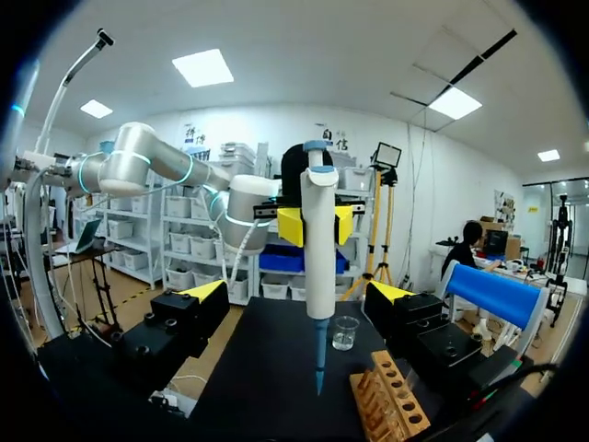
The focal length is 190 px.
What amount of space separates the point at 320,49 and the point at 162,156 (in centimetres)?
174.4

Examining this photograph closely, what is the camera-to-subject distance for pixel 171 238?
1938mm

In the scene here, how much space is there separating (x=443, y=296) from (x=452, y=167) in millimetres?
3212

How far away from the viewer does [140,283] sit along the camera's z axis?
6.202 feet

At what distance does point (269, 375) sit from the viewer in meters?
0.32

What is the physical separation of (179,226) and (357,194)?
2307mm

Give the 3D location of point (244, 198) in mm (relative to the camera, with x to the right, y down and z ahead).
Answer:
(-110, -34, 383)

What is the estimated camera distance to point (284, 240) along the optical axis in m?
2.42

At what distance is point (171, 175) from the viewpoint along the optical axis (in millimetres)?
494

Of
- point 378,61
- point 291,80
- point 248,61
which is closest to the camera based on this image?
point 378,61

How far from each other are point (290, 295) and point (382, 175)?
1720 millimetres

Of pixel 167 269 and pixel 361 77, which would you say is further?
pixel 167 269

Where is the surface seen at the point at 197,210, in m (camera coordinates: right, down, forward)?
(-1.107, -0.054, 1.929)

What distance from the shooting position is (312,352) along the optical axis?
416mm

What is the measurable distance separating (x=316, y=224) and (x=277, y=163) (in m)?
2.39

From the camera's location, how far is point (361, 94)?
6.525 feet

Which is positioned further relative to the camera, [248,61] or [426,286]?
[426,286]

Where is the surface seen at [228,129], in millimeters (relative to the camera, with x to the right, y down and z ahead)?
(-977, -1205, 2415)

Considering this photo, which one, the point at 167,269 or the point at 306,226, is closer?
the point at 306,226

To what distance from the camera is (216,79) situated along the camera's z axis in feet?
5.67

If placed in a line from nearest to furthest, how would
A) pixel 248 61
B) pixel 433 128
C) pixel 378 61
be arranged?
pixel 378 61, pixel 248 61, pixel 433 128

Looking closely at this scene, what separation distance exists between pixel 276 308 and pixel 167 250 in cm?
194.1

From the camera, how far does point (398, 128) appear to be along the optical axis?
7.934ft
